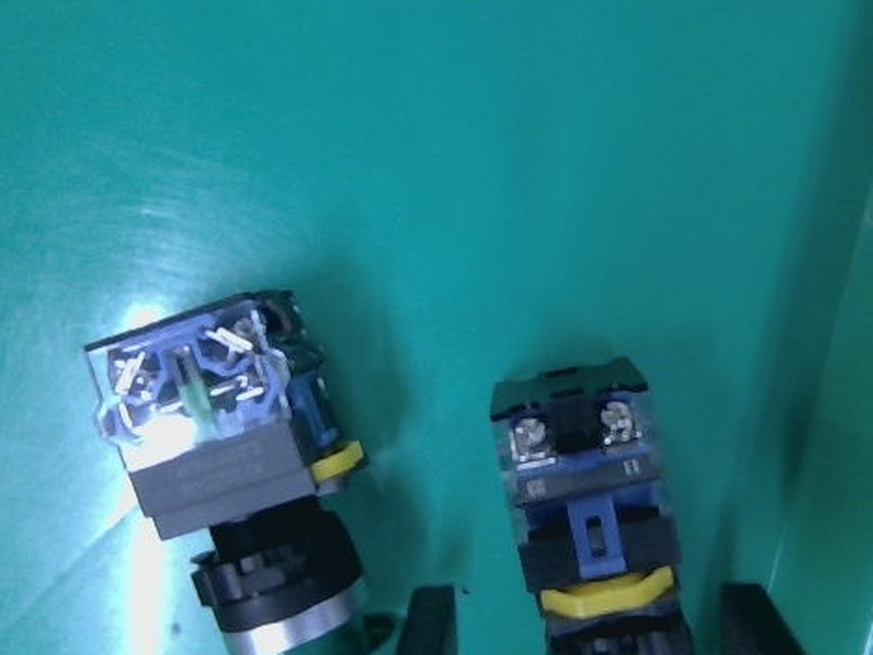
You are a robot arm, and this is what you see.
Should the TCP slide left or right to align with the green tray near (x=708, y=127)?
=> Right
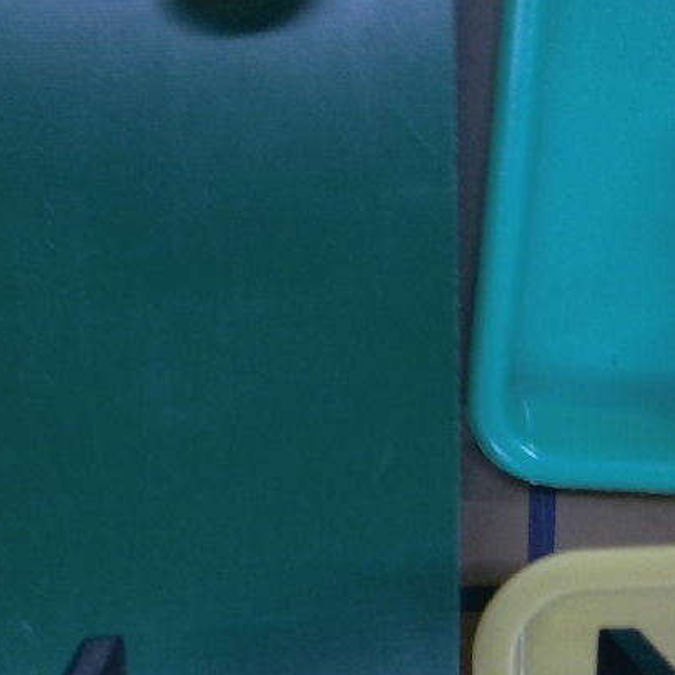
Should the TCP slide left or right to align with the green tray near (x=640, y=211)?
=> Right
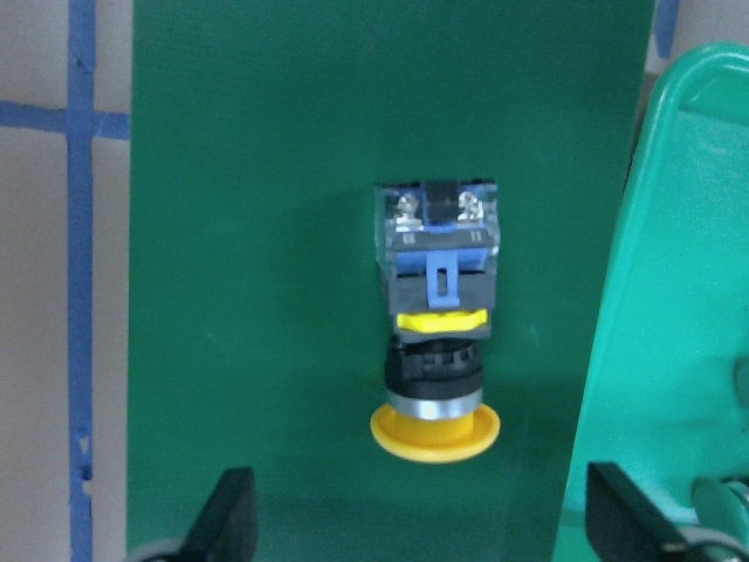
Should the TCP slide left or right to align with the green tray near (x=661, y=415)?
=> Right
